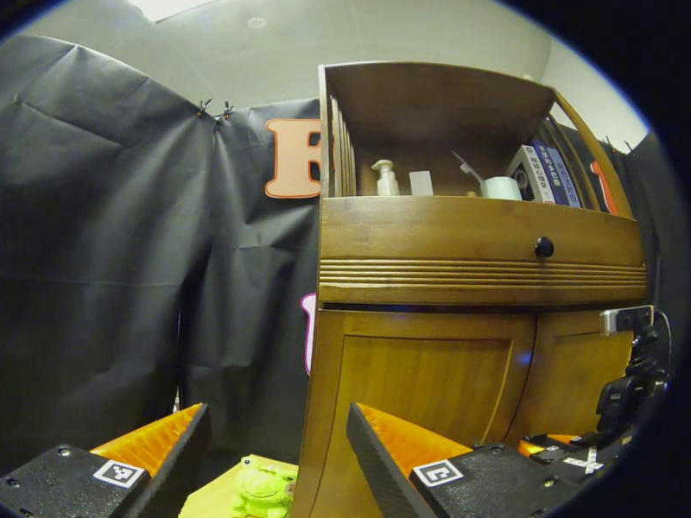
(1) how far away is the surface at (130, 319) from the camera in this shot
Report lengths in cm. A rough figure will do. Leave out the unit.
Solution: 39
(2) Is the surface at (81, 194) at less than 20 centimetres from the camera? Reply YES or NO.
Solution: NO
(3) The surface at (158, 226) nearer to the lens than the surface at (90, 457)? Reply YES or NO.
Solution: NO
